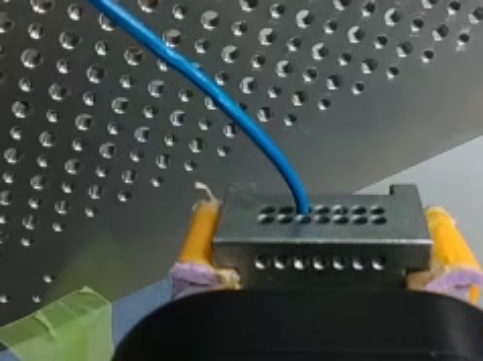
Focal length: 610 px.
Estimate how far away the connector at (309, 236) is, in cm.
11.5
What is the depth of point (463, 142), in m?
0.361
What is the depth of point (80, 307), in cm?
37.5
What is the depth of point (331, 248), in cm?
11.2
